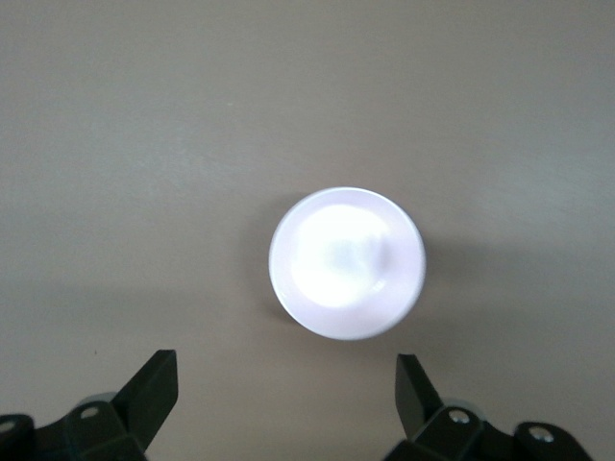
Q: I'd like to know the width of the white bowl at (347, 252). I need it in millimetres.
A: about 125 mm
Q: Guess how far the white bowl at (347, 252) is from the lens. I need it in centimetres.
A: about 33.2 cm
